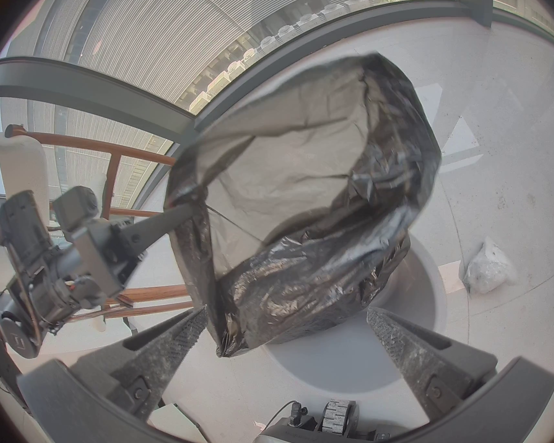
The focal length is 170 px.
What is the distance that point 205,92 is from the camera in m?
0.66

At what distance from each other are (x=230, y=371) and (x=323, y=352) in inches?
23.18

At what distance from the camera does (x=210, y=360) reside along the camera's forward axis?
605mm

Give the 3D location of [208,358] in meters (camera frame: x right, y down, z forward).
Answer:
(-0.329, 0.627, 0.614)

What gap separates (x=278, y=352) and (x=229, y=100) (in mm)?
858

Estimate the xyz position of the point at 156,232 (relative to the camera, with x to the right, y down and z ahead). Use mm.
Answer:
(-101, 8, 126)

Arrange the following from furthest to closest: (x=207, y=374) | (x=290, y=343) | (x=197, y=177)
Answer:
(x=207, y=374), (x=290, y=343), (x=197, y=177)

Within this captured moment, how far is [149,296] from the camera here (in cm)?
27.1

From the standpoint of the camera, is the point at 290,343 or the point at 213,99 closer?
the point at 290,343

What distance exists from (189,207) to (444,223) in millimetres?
446

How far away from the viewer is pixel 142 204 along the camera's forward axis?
4.233 feet

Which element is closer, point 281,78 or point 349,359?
point 349,359

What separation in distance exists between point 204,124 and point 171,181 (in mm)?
786

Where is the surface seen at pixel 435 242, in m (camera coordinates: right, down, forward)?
(0.331, 0.042, 0.264)

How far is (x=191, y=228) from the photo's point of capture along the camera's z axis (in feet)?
0.51

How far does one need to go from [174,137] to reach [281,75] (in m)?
0.55

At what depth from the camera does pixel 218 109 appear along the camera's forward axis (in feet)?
2.20

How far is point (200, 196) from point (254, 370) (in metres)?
0.64

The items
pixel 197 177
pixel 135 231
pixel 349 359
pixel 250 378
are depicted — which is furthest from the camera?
pixel 250 378

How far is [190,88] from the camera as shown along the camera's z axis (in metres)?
0.62

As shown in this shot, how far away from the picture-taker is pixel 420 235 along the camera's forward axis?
284mm

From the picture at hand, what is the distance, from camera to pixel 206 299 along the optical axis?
16.0 cm

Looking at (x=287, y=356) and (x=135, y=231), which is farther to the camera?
(x=287, y=356)
